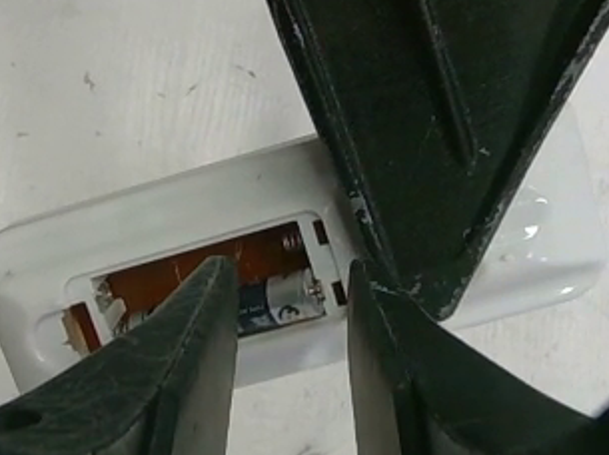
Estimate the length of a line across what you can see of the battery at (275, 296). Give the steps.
Physical size ≈ 1.0 cm
Edge pixels: (270, 278), (283, 326)
Size in the image = sqrt((283 - 270)^2 + (326 - 278)^2) = 50 px
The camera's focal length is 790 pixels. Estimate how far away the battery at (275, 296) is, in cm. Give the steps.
Depth = focal length * physical size / size in the image = 790 * 1.0 / 50 = 15.8 cm
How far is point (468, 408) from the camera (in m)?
0.079
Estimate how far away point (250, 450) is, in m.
0.358
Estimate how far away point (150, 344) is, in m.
0.100
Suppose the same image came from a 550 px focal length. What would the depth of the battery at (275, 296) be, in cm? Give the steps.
Depth = focal length * physical size / size in the image = 550 * 1.0 / 50 = 11.0 cm
